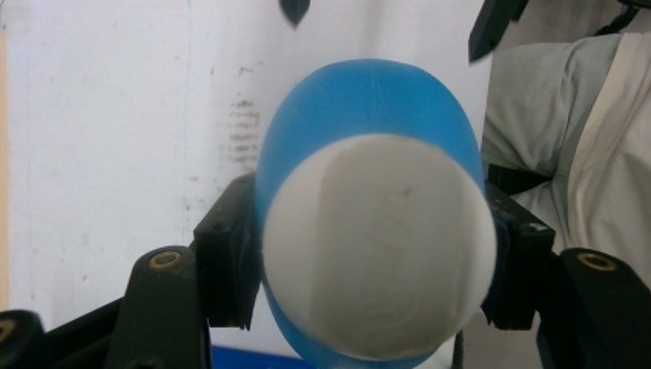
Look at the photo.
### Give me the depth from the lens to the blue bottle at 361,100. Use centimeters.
around 7.6cm

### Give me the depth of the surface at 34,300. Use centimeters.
around 37.9cm

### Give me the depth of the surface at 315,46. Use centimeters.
around 33.1cm

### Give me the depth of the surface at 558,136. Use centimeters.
around 44.0cm

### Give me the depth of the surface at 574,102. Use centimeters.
around 41.9cm

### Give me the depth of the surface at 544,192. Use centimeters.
around 48.1cm

